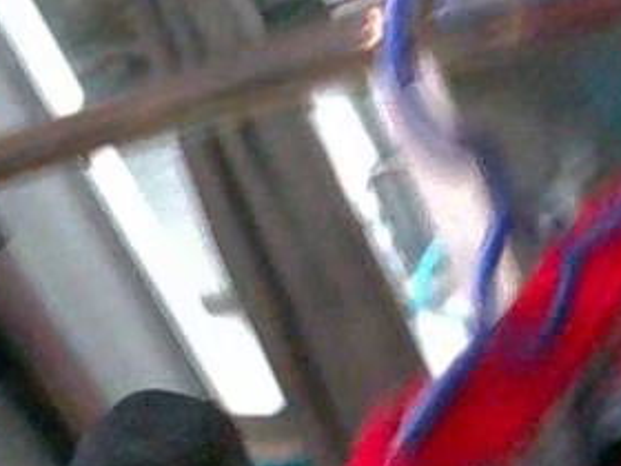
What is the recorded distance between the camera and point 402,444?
0.26 metres

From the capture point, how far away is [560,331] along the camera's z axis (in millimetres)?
288

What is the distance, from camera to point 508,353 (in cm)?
27.6

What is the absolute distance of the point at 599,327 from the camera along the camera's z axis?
290 mm

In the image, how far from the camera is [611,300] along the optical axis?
296 mm

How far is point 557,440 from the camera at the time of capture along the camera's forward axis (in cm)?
27.3

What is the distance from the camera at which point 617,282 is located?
301 millimetres

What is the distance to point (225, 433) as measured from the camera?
96mm
